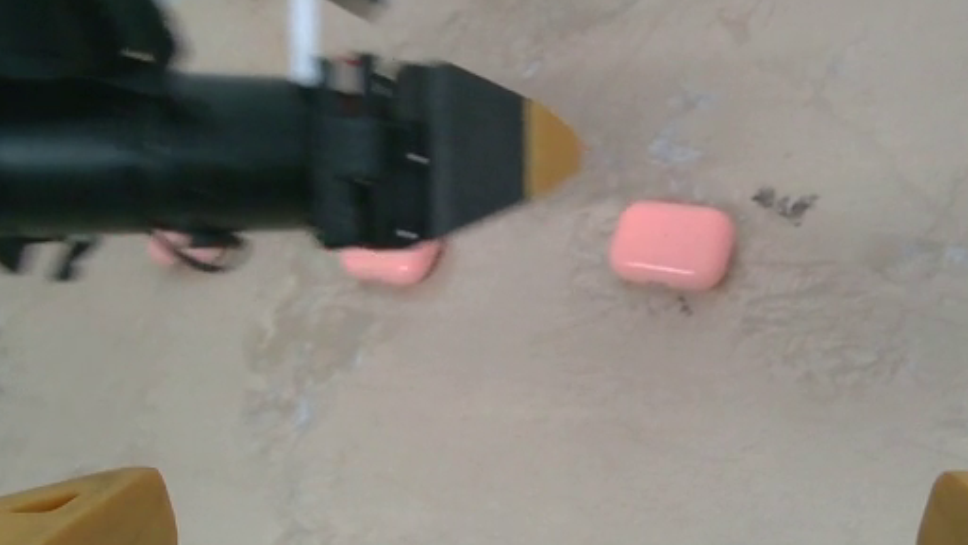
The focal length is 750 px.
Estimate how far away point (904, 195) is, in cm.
35.8
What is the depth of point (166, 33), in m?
0.222
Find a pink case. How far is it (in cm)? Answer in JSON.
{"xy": [676, 246], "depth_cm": 36.3}
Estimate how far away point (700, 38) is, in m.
0.458
